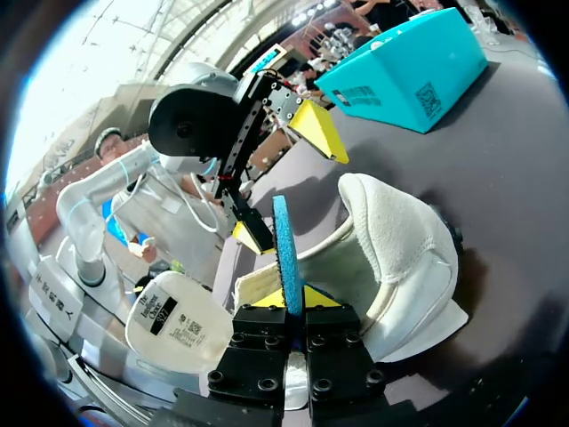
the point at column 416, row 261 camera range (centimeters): 6
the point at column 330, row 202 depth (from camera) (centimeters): 31
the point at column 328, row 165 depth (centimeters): 40
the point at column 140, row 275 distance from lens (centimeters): 167
